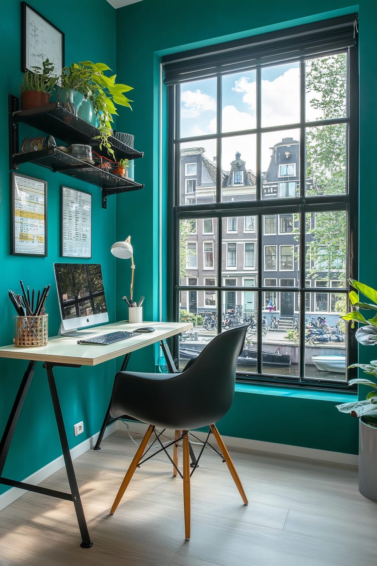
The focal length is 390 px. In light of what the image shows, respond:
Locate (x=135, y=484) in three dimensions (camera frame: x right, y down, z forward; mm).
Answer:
(-294, 1125, 2158)

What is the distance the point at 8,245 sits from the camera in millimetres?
1979

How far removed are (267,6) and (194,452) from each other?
3.00 m

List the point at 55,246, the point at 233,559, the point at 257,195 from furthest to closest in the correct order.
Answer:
the point at 257,195
the point at 55,246
the point at 233,559

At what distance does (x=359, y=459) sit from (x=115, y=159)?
7.65ft

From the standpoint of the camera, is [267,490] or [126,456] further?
[126,456]

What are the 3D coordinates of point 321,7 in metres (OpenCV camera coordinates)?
(0.84, -1.75, 2.45)

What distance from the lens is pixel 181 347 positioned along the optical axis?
303cm

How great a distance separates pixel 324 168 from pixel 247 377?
5.08 ft

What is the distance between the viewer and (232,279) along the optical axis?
2.84 m

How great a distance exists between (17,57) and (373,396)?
8.52 ft

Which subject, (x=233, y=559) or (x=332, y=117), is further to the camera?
(x=332, y=117)

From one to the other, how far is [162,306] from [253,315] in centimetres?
71

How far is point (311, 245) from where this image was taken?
263 centimetres

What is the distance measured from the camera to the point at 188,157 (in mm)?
3020

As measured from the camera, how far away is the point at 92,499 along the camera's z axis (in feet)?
6.56

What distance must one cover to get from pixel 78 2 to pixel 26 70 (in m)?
0.84

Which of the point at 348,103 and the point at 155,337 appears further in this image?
the point at 348,103

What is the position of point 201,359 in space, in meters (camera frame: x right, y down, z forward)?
(0.05, 0.33, 1.66)

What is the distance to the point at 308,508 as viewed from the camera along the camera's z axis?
193 centimetres

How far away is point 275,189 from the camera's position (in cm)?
273

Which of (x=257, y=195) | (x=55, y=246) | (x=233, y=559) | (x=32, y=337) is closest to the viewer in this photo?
(x=233, y=559)

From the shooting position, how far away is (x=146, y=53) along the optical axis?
2.88m
